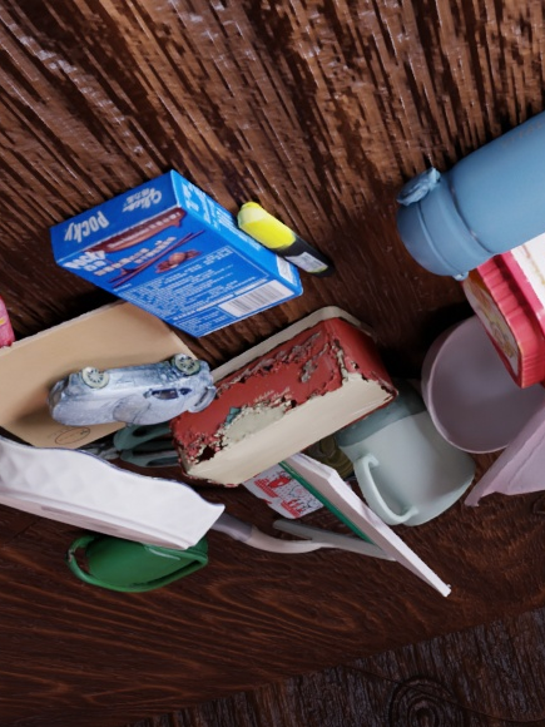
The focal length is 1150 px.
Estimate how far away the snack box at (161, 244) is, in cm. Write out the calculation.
Endpoints: (50, 229), (302, 293)
Real span ~ 15.9 cm
Span in pixels = sqrt((302 - 50)**2 + (293 - 229)**2) = 260 px
Distance from the camera = focal length * real span / span in pixels = 1150 * 15.9 / 260 = 70.3 cm
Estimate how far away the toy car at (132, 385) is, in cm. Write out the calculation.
Endpoints: (48, 405), (214, 383)
Real span ~ 12.0 cm
Span in pixels = sqrt((214 - 48)**2 + (405 - 383)**2) = 167 px
Distance from the camera = focal length * real span / span in pixels = 1150 * 12.0 / 167 = 82.6 cm
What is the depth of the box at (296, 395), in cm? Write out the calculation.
Endpoints: (177, 453), (375, 344)
Real span ~ 17.5 cm
Span in pixels = sqrt((375 - 177)**2 + (453 - 344)**2) = 226 px
Distance from the camera = focal length * real span / span in pixels = 1150 * 17.5 / 226 = 89.0 cm
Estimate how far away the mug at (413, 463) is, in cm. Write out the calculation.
Endpoints: (368, 415), (443, 512)
Real span ~ 10.4 cm
Span in pixels = sqrt((443 - 368)**2 + (512 - 415)**2) = 123 px
Distance from the camera = focal length * real span / span in pixels = 1150 * 10.4 / 123 = 97.2 cm
